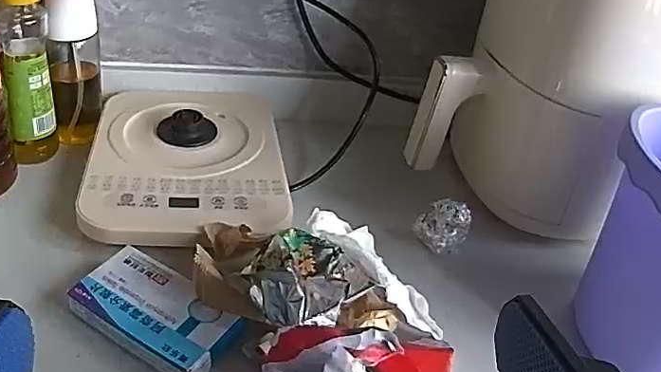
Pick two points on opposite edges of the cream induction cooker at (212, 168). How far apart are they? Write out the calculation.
Actual span ≈ 16.9 cm
Edges: (86, 167), (283, 170)
Span in pixels = √((283 - 86)² + (170 - 167)²) = 197 px
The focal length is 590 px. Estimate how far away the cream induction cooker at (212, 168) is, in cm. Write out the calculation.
Depth = focal length · actual span / span in pixels = 590 · 16.9 / 197 = 50.6 cm
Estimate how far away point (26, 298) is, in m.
0.381
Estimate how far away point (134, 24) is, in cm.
58.7
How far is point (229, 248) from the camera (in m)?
0.409
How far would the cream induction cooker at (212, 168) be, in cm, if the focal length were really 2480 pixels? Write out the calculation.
Depth = focal length · actual span / span in pixels = 2480 · 16.9 / 197 = 212.8 cm
